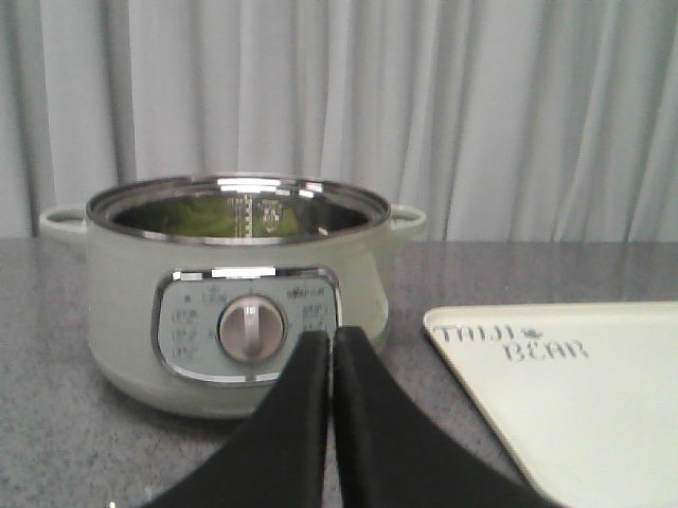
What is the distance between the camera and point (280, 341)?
Around 0.325 m.
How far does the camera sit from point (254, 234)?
Around 0.537 m.
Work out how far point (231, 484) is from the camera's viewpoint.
Around 0.064 m.
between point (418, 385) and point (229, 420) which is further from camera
Point (418, 385).
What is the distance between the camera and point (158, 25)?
Around 0.702 m.
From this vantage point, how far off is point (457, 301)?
Around 0.593 m.
